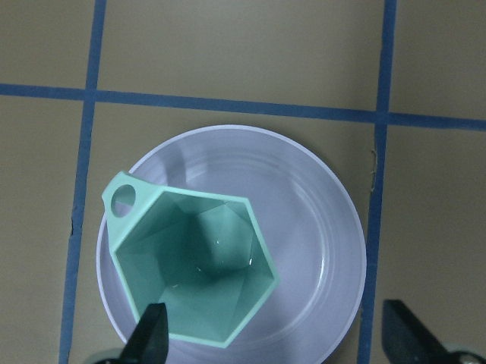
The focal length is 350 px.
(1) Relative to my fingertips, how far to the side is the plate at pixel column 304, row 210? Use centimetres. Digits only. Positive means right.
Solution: 3.4
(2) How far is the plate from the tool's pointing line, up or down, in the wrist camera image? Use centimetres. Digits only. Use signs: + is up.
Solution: 2.3
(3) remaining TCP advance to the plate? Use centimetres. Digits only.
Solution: 12.0
